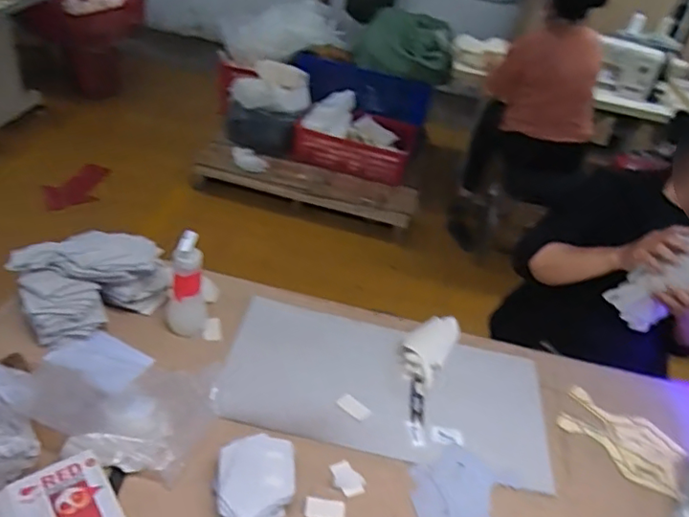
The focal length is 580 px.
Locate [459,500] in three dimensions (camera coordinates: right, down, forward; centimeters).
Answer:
(17.0, 35.7, 86.0)

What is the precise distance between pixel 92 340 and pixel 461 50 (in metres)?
1.853

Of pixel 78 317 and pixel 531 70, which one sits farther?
pixel 531 70

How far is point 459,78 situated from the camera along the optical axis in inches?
94.23

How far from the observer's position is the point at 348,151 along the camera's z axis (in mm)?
2539

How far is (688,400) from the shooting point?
3.650ft

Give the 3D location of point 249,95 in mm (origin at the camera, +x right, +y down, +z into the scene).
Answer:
(-412, -705, 2493)

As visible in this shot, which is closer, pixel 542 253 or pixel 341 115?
pixel 542 253

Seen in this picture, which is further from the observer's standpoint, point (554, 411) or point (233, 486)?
point (554, 411)

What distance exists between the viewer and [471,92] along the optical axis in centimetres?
248.4

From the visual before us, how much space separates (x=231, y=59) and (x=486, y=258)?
138.4 cm

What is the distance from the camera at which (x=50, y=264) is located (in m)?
0.971

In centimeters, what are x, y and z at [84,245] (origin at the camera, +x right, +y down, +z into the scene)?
(-45.1, -2.3, 99.7)

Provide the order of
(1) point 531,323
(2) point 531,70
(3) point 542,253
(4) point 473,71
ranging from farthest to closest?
(4) point 473,71
(2) point 531,70
(1) point 531,323
(3) point 542,253

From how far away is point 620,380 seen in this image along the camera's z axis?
113.0 cm

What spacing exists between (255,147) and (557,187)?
130.8cm

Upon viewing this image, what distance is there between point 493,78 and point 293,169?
2.909 feet

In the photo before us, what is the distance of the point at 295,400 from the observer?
3.082 ft

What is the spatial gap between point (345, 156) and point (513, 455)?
5.905 feet

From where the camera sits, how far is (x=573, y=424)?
1005 millimetres

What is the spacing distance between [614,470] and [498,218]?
1.530 meters

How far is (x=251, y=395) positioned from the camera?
930 mm

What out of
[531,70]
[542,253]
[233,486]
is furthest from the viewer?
[531,70]
